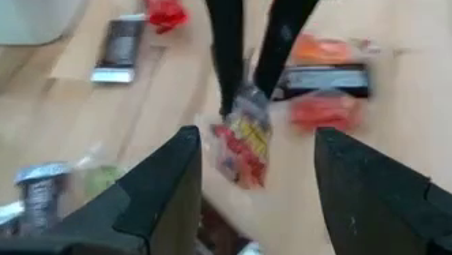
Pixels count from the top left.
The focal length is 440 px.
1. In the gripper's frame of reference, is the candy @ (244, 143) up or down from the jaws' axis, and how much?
down: 2.0cm
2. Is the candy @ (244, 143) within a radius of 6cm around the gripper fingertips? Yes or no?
yes
